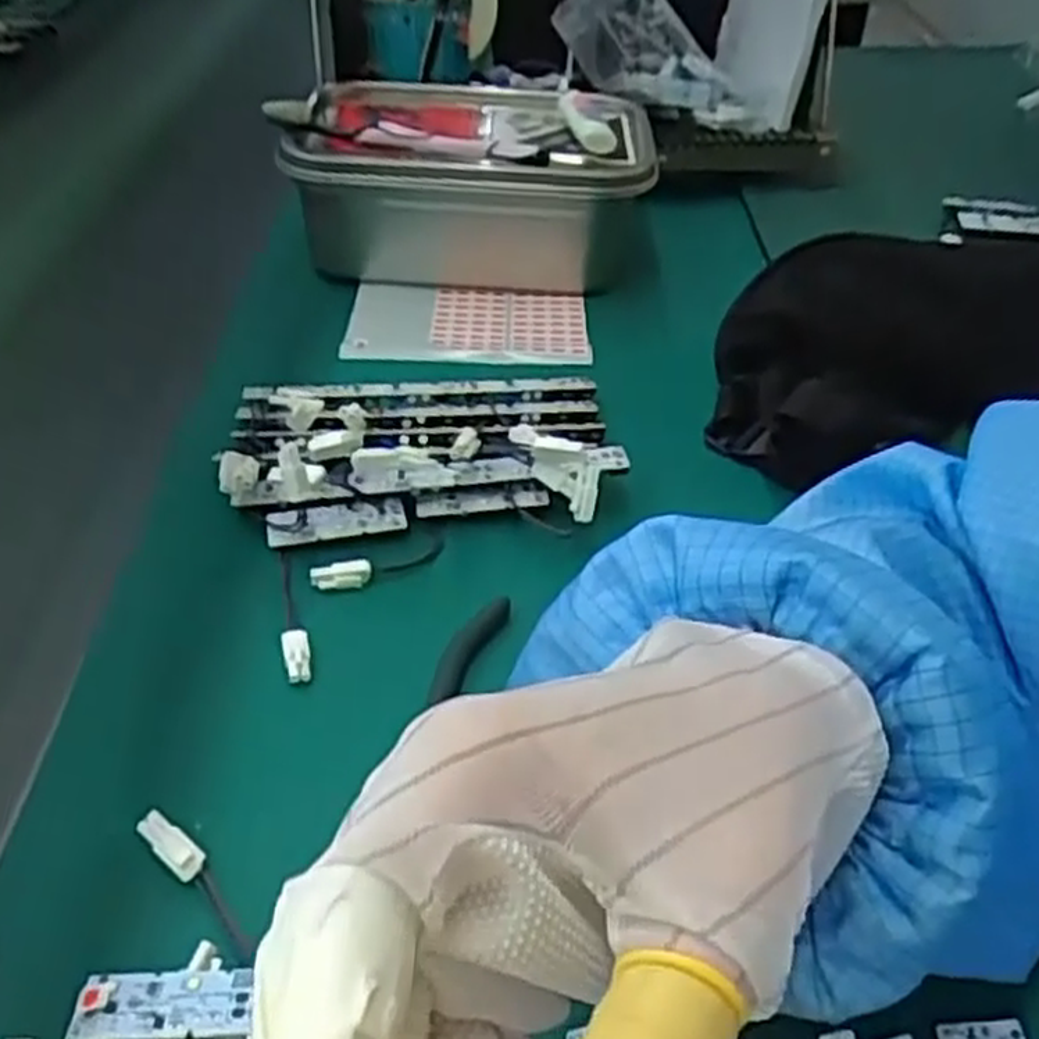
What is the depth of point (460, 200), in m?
0.677
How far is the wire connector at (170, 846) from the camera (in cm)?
35.7
